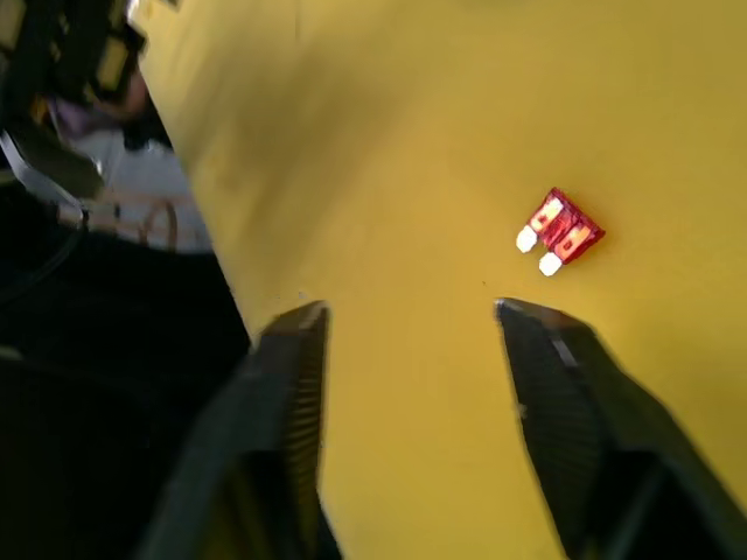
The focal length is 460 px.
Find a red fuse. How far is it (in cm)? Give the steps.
Position in the image: (558, 224)
Endpoints: (533, 214), (578, 256)
Size in the image = sqrt((578 - 533)^2 + (256 - 214)^2) = 62 px
Real size: about 1.7 cm
Depth = focal length * real size / size in the image = 460 * 1.7 / 62 = 12.6 cm
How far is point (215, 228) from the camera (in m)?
0.276
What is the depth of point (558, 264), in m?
0.121
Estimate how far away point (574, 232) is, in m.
0.118
